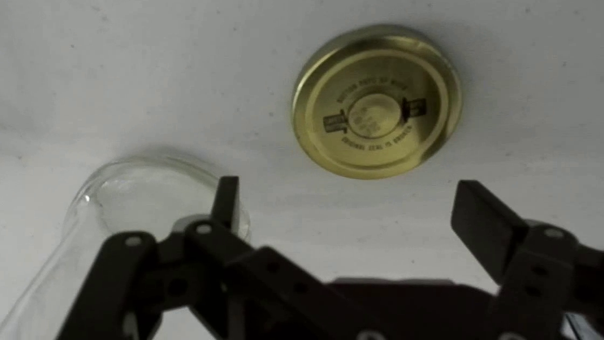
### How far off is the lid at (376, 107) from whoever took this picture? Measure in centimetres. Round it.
Estimated at 16 centimetres.

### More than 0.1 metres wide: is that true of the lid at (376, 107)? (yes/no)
no

